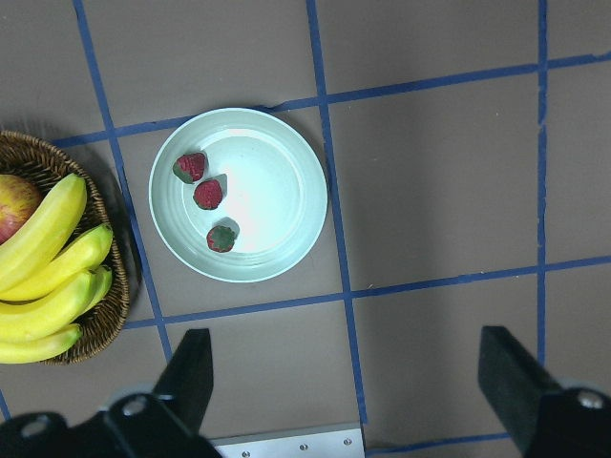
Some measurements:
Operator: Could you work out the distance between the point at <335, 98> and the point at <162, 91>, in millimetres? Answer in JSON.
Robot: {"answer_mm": 188}
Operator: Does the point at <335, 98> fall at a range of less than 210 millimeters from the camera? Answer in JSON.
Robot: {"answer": false}
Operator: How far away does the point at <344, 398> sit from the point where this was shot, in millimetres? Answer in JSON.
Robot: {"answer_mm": 595}
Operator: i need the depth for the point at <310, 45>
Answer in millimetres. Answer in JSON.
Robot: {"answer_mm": 473}
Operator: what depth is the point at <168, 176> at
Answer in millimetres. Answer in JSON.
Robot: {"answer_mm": 497}
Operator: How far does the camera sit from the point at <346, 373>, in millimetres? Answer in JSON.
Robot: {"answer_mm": 584}
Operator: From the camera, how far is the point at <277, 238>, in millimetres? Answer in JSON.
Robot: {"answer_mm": 522}
